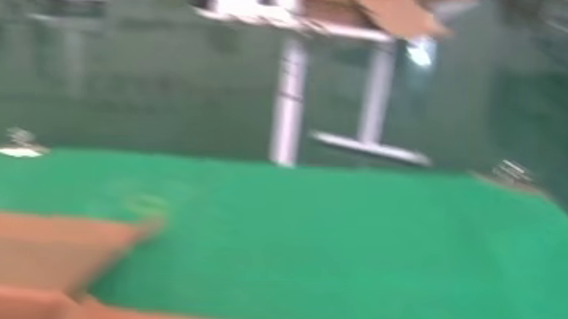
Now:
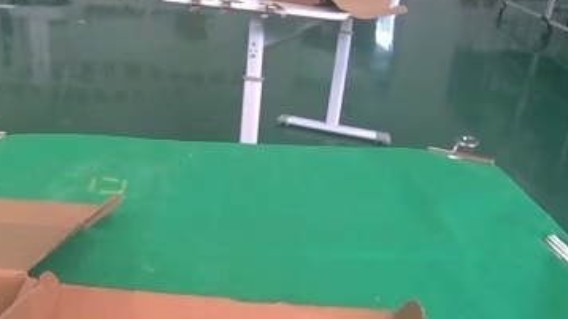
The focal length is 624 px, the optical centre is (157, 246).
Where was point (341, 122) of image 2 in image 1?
[376, 142]
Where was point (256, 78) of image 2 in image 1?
[292, 96]
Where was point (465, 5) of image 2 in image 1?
[506, 25]
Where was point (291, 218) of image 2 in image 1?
[332, 244]
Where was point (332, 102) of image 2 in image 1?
[366, 120]
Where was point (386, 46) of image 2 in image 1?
[422, 65]
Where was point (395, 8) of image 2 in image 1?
[437, 29]
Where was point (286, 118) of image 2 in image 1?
[317, 134]
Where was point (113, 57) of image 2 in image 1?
[147, 70]
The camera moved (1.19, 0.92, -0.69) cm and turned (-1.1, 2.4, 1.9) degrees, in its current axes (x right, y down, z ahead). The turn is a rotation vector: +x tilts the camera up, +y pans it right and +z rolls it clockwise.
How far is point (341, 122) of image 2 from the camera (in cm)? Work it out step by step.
Match in image 1: (376, 142)
Lens distortion: small
Without the rotation = (376, 142) rotated by (1.1, -2.4, -1.9) degrees = (344, 124)
Shift in x = 344 - 341 = 3 px, too small to triangulate
Depth: about 276.6 cm
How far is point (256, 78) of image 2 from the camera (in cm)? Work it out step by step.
Match in image 1: (292, 96)
Lens distortion: small
Without the rotation = (292, 96) rotated by (1.1, -2.4, -1.9) degrees = (260, 81)
Shift in x = 260 - 256 = 4 px, too small to triangulate
Depth: about 192.0 cm
